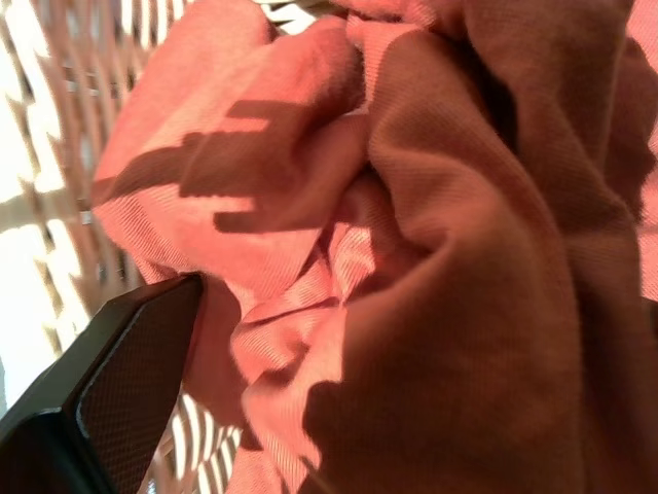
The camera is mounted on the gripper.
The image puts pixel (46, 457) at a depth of 0.072 m.
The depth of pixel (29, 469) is 0.071 m.
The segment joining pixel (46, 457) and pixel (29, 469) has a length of 0.003 m.
